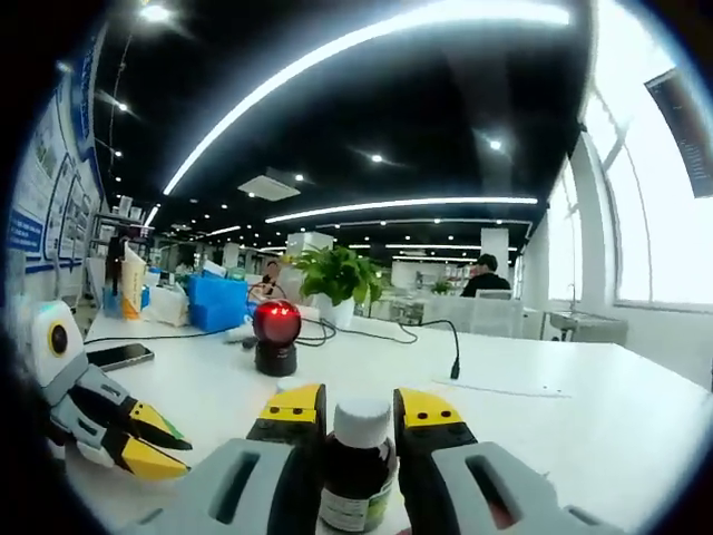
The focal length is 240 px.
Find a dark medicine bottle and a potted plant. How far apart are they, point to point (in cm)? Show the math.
Dark medicine bottle: pixel (360, 454), depth ≈ 9.6 cm
Potted plant: pixel (340, 279), depth ≈ 82.6 cm
Offset in the image plane ≈ 12.3 cm
Depth offset = 82.6 - 9.6 = 73.0 cm
Straight-line distance = √(offset in the image plane² + depth offset²) = √(12.3² + 73.0²) = 74.0 cm
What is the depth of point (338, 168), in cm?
345.5
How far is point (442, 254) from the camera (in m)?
5.039
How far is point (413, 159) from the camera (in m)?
3.051
